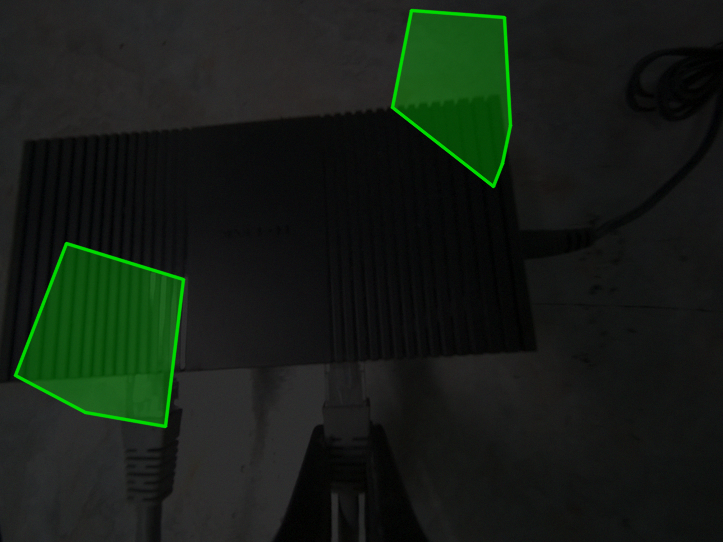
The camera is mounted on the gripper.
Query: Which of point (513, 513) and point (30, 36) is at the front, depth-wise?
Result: point (513, 513)
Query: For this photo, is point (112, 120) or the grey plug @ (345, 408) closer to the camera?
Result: grey plug @ (345, 408)
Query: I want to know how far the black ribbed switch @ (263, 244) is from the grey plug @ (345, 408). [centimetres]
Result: 5.0
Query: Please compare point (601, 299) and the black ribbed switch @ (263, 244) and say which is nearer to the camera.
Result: black ribbed switch @ (263, 244)
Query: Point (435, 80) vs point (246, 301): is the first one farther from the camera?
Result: yes
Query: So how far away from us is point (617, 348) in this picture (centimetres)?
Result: 12.3
